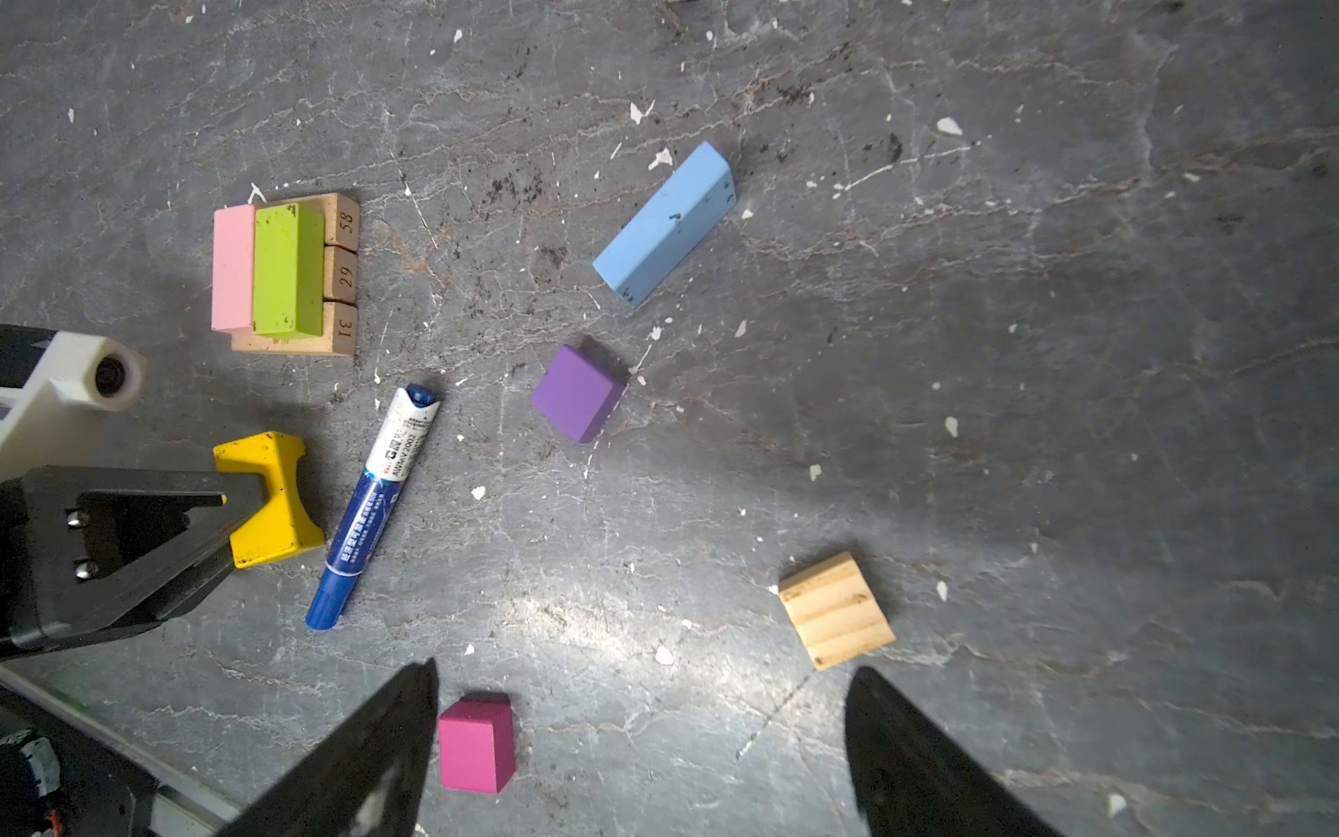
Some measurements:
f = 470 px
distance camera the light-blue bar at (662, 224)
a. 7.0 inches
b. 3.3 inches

a

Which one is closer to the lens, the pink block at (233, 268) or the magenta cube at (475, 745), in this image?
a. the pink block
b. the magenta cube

b

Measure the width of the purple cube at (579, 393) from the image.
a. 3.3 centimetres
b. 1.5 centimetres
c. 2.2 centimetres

a

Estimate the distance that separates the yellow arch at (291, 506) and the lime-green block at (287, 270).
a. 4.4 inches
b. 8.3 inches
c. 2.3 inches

a

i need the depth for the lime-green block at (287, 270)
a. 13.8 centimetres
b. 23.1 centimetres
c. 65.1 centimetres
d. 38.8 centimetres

b

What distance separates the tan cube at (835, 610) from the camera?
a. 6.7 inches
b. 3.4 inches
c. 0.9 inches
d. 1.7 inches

a

